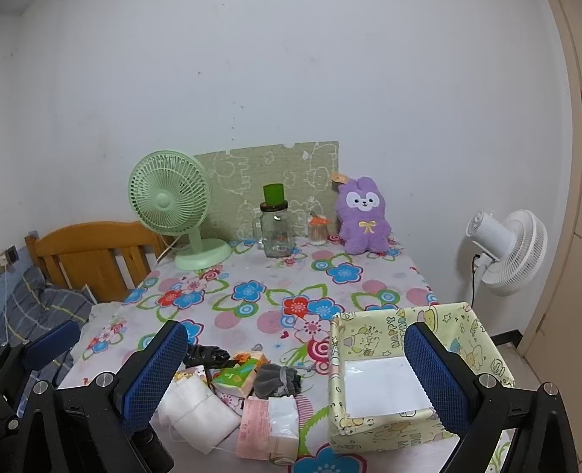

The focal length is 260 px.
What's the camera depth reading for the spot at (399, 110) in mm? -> 658
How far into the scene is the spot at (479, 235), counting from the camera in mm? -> 620
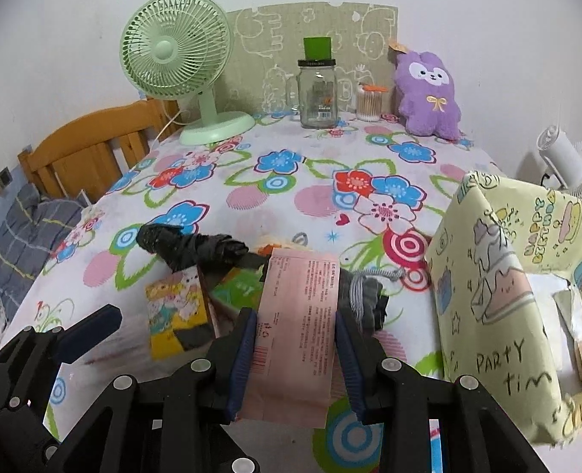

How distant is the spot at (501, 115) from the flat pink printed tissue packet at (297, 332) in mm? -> 769
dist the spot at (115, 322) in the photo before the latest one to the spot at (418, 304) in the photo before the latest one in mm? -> 638
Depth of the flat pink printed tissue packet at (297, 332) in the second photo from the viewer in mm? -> 112
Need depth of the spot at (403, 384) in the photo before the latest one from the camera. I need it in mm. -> 291
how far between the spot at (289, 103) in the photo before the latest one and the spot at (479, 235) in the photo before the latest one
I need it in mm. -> 661
